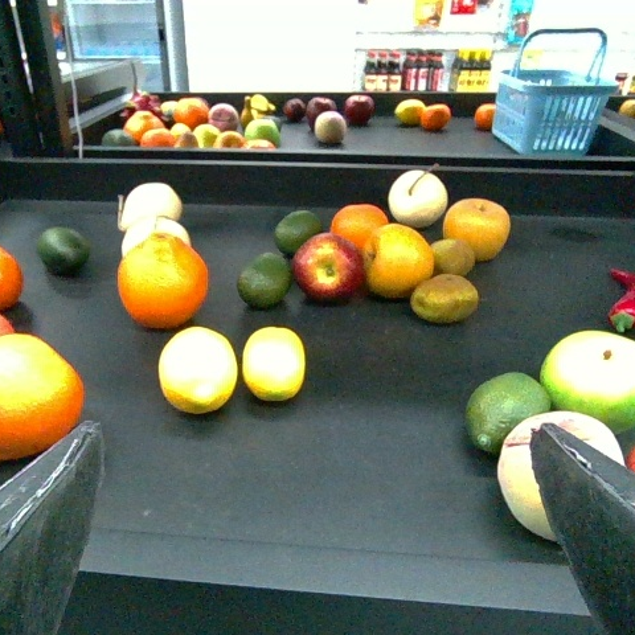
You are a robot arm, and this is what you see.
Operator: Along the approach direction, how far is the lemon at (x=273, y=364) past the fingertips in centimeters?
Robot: 31.4 cm
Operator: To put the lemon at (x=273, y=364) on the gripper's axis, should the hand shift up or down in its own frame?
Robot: down
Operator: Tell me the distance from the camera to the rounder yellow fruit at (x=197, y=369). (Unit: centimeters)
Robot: 44.7 cm
